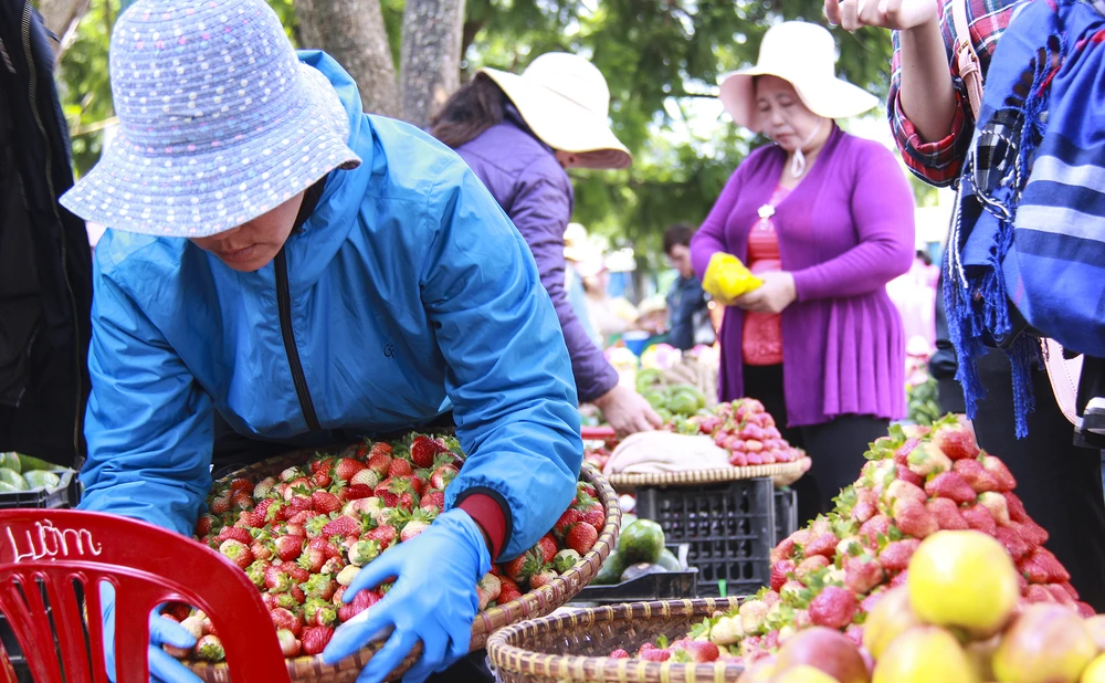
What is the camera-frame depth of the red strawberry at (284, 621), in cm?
178.4
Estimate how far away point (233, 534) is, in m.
2.043
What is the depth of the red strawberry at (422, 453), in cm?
220.1
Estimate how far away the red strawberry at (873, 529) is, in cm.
150.7
